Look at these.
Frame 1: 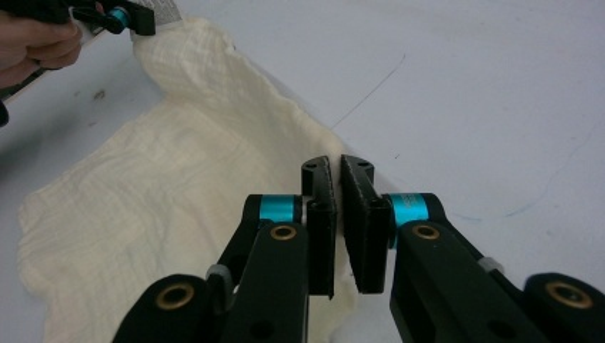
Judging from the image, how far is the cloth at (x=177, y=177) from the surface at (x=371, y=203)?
roughly 8.4 inches

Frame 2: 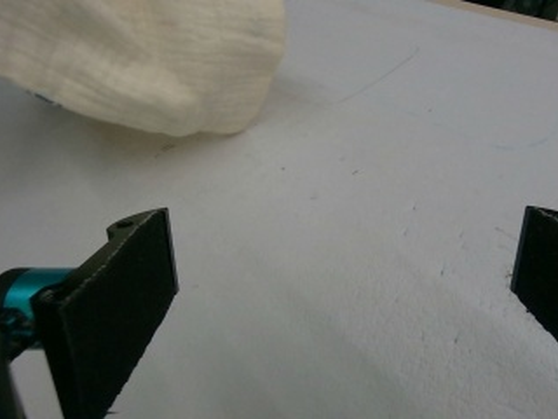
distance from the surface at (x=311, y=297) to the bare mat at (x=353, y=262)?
roughly 1.1 inches

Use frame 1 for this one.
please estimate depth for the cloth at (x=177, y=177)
roughly 10.1 inches

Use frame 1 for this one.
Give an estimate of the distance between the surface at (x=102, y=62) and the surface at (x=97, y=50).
roughly 1.9 inches

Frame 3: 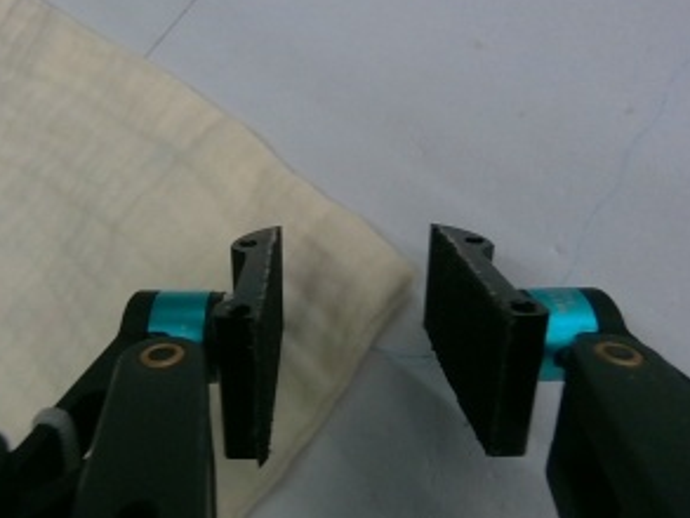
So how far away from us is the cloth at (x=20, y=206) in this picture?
roughly 5.3 inches

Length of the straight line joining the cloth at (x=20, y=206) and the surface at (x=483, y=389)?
roughly 5.1 inches

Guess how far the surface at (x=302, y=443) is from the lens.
roughly 4.2 inches

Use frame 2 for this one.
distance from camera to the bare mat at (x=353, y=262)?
roughly 7.2 inches

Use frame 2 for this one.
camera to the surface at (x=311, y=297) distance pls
roughly 6.8 inches

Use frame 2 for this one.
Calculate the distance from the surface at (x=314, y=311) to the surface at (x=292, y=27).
roughly 12.2 inches

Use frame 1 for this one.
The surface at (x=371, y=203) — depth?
roughly 3.2 inches

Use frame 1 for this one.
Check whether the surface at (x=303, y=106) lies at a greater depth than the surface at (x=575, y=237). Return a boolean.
true

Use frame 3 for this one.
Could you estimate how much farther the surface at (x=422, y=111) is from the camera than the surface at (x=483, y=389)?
roughly 2.1 inches

